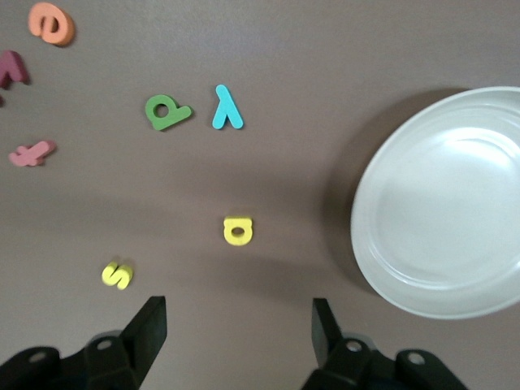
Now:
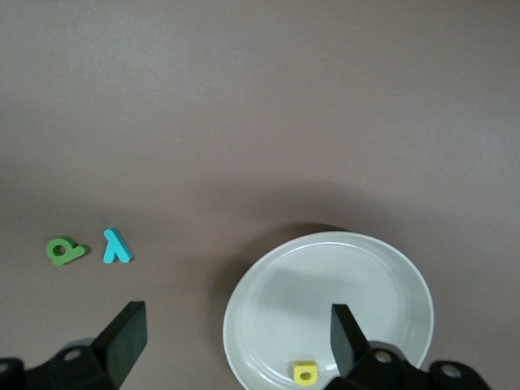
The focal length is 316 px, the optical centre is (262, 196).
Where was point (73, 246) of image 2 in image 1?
[178, 106]
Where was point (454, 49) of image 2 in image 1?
out of view
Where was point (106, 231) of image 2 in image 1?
[218, 87]
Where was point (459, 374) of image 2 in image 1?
on the gripper
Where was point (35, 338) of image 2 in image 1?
[128, 219]
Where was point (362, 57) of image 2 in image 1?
out of view
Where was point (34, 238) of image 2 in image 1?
[132, 95]
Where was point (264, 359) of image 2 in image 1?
[384, 252]
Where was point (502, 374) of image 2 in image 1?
out of view
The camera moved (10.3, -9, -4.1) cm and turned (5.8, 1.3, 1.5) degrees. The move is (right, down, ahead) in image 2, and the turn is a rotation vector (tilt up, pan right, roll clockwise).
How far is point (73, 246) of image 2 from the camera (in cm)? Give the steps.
Match in image 1: (178, 106)
Lens distortion: small
Without the rotation = (178, 106) rotated by (-5.8, -1.3, -1.5) degrees = (170, 142)
Disparity in y = 142 - 246 = -104 px
Pixels from centre = 142 - 196 = -54 px
Depth = (focal length · move down - pixels from centre · move ahead) / disparity = (316 · (-9) - (-54) · (-4.1)) / (-104) = (-2844 - 221.4) / (-104) = -3065.4 / (-104) = 29.5 cm
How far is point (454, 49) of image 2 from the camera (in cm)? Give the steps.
Match in image 1: out of view, so can't triangulate
Depth by eye ≈ 27.2 cm
